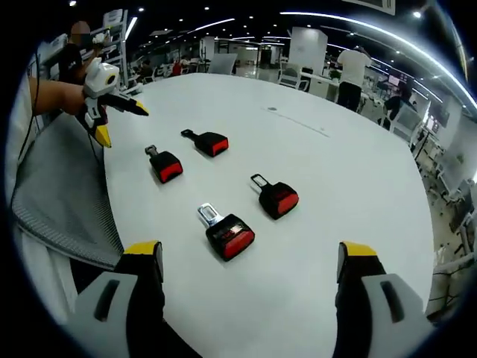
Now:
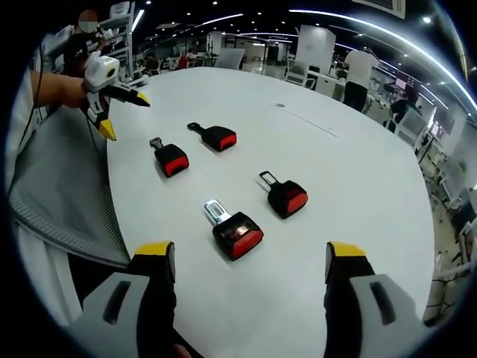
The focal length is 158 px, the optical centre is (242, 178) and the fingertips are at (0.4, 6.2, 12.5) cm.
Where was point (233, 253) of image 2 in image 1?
[225, 254]
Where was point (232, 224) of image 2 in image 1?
[224, 226]
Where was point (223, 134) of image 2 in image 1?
[215, 140]
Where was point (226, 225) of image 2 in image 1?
[219, 227]
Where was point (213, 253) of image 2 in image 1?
[207, 254]
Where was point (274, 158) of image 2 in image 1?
[266, 160]
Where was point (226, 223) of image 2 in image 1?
[218, 225]
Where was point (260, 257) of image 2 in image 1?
[252, 257]
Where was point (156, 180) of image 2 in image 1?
[152, 187]
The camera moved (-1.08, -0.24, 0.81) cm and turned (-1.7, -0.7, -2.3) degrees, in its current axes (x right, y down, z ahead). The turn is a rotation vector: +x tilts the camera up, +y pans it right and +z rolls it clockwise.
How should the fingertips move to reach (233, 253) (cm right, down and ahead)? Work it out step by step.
Same point in image 1: (225, 254)
Lens distortion: small
Without the rotation = (225, 254) rotated by (1.7, 0.7, 2.3) degrees = (224, 248)
Shift in x = 224 - 233 = -9 px, too small to triangulate
Depth ≈ 17.3 cm
Right of the camera ≈ -1.1 cm
Down from the camera ≈ 8.9 cm
From the fingertips = (right, down, depth) - fingertips = (-1.1, 8.9, 17.3) - (0.4, 6.2, 12.5) = (-1.5, 2.7, 4.8) cm
Would closing now pinch that exact spot? no
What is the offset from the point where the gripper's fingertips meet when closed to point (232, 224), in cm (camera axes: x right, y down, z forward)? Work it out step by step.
Same point in image 1: (224, 226)
Lens distortion: small
Without the rotation = (224, 226) rotated by (1.7, 0.7, 2.3) degrees = (224, 220)
Shift in x = 224 - 232 = -8 px, too small to triangulate
Depth ≈ 19.1 cm
Right of the camera ≈ -1.2 cm
Down from the camera ≈ 5.8 cm
From the fingertips = (right, down, depth) - fingertips = (-1.2, 5.8, 19.1) - (0.4, 6.2, 12.5) = (-1.6, -0.4, 6.6) cm
Would closing now pinch that exact spot? no
